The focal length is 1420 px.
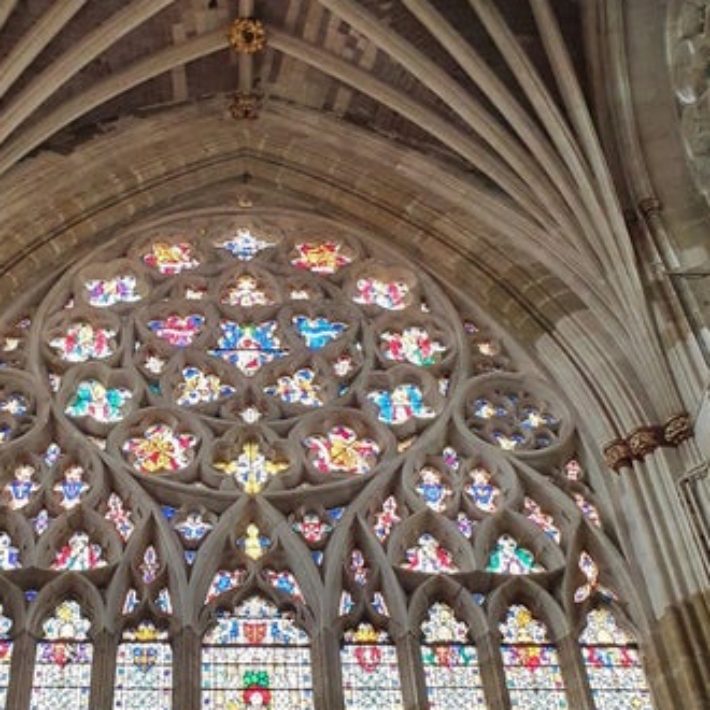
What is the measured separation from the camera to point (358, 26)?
1464 cm

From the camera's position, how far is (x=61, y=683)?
11188 mm

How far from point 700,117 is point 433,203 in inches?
115

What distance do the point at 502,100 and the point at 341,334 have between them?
2.88 metres

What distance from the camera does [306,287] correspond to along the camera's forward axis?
1489cm

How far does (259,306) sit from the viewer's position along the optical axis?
14.7m

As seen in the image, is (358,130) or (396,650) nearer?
(396,650)

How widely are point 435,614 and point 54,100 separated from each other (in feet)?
22.1

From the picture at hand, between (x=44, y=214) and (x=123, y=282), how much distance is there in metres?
1.10

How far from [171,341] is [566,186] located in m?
4.22

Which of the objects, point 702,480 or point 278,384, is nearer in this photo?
point 702,480

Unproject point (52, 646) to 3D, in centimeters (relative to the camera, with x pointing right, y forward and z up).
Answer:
(-244, 1144, -235)

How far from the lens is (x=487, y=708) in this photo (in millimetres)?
11274

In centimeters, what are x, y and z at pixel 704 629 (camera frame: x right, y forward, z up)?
(259, 1093, -203)

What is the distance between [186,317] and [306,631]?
410cm

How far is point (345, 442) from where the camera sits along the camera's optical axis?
43.7ft

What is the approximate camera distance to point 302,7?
15038 mm

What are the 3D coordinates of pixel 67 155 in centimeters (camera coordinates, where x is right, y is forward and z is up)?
(-307, 1493, 213)

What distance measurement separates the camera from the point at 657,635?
11366mm

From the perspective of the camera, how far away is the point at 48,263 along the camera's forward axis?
14425mm

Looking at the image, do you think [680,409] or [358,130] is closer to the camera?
[680,409]
